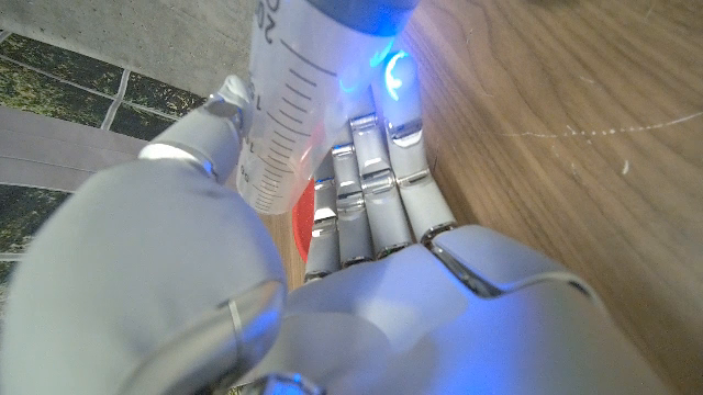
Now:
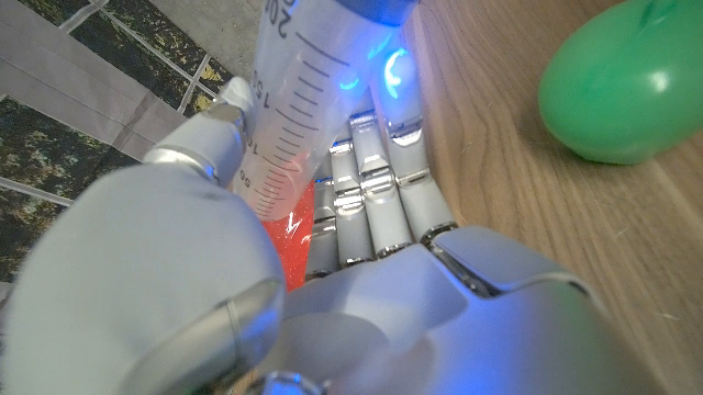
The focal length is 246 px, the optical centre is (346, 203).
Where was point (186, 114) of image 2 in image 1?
hidden
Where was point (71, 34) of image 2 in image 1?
[111, 130]
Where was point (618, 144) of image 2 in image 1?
out of view
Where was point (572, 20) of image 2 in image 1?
out of view
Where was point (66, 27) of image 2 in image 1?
[105, 127]
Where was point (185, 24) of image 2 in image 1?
[184, 84]
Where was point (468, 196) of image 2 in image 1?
[487, 75]
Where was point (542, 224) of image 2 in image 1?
[567, 53]
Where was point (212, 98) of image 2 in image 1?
hidden
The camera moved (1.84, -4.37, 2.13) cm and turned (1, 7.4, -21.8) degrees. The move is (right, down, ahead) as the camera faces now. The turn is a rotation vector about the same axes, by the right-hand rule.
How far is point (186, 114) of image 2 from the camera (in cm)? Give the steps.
In image 1: hidden, so can't triangulate
Depth ~ 58.5 cm
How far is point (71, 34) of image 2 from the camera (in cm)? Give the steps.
In image 1: (111, 130)
Lens distortion: small, but non-square pixels can throw off triangulation
Depth ~ 44.4 cm
